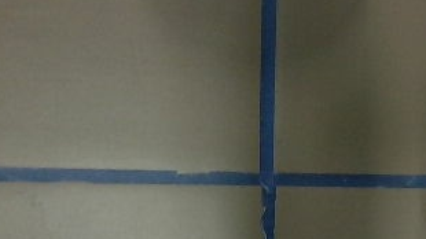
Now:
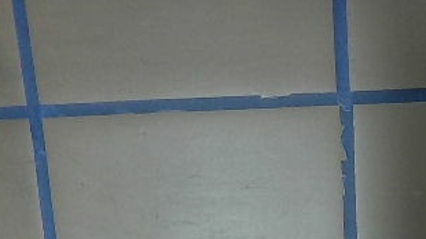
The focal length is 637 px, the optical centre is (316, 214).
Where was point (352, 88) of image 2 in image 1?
[276, 170]
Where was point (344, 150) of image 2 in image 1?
[264, 232]
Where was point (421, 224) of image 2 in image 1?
out of view
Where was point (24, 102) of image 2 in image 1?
out of view
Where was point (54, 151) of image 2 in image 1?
out of view
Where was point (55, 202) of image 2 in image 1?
out of view
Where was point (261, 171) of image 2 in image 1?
out of view
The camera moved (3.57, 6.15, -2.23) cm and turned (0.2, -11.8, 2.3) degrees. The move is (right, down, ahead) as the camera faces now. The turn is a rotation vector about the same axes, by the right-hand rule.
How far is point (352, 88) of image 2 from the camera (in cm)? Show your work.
Match in image 1: (276, 170)
Lens distortion: small
With the camera's turn undone = (276, 170) rotated by (-0.2, 11.8, -2.3) degrees = (406, 171)
Disparity in y = 171 - 88 = 83 px
Pixels from centre = 171 - 214 = -43 px
Depth = (focal length * move down - pixels from centre * move ahead) / disparity = (637 * 6.15 - (-43) * (-2.23)) / 83 = (3917.55 - 95.89) / 83 = 3821.66 / 83 = 46.0 cm
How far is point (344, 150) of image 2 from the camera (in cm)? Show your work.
Match in image 1: (264, 232)
Lens distortion: small
With the camera's turn undone = (264, 232) rotated by (-0.2, 11.8, -2.3) degrees = (397, 234)
Disparity in y = 234 - 150 = 84 px
Pixels from centre = 234 - 214 = 20 px
Depth = (focal length * move down - pixels from centre * move ahead) / disparity = (637 * 6.15 - 20 * (-2.23)) / 84 = (3917.55 - (-44.6)) / 84 = 3962.15 / 84 = 47.2 cm
